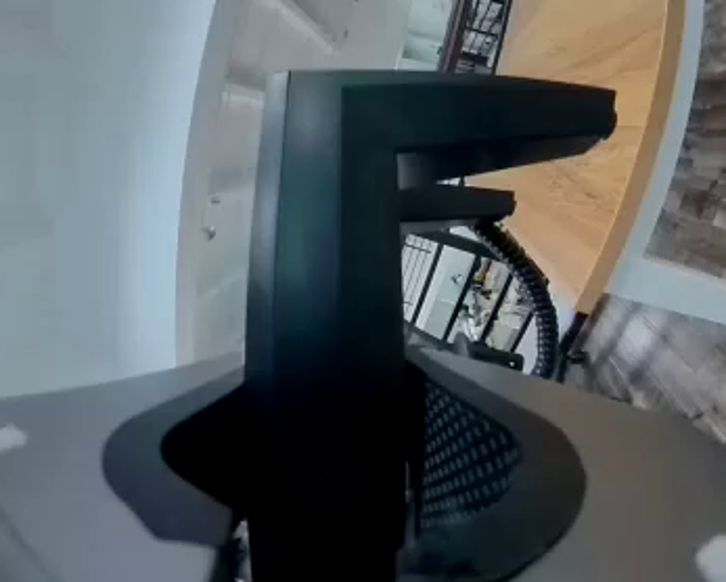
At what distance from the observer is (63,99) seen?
1.351 metres

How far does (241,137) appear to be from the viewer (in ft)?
13.925

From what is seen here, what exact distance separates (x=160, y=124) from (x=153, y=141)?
0.115 m

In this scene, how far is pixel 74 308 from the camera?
6.928 feet

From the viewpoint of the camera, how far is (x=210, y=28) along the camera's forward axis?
1.150 meters

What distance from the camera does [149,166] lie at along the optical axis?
5.164 ft

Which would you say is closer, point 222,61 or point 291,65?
point 222,61

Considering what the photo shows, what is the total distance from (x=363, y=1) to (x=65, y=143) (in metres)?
6.507

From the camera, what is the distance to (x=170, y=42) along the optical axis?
3.979 ft

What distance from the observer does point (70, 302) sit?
207.6 centimetres

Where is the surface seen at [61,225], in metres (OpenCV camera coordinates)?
(-2.271, -0.342, 1.781)

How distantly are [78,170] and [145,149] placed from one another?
2.237ft

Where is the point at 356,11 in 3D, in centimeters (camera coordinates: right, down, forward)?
(-5.2, -588.5, 501.1)

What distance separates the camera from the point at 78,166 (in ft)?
5.260

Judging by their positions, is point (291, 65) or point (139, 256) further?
point (291, 65)

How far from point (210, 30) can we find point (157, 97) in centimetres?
51.7

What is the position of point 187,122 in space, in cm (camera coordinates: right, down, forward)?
(-97.6, -87.7, 140.1)

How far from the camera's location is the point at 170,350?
2195mm

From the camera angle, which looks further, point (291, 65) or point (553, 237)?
point (291, 65)

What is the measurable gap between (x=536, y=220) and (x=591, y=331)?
1109 mm

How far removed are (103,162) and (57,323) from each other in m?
1.483

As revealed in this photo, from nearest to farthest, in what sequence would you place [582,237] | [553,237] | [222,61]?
[582,237] → [553,237] → [222,61]

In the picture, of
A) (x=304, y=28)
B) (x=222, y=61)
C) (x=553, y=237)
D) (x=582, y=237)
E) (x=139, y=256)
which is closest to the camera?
(x=582, y=237)
